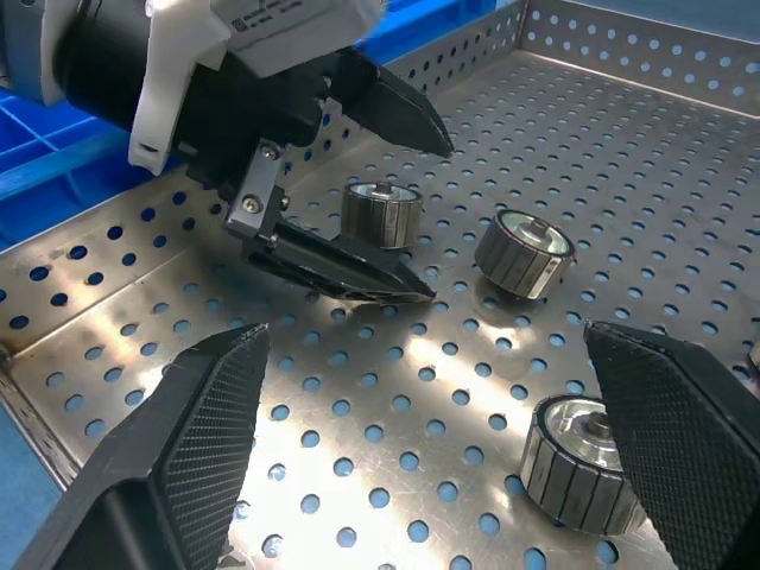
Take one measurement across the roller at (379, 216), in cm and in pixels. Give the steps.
Actual size ≈ 3.7 cm
Edge pixels: (341, 216), (420, 216)
Size in pixels = 420 − 341 = 79 px
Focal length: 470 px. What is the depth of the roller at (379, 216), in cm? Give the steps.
Depth = focal length × actual size / size in pixels = 470 × 3.7 / 79 = 22.0 cm
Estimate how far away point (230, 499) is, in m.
0.078
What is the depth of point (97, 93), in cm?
15.0
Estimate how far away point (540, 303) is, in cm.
21.4
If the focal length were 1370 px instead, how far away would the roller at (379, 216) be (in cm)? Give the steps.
Depth = focal length × actual size / size in pixels = 1370 × 3.7 / 79 = 64.2 cm
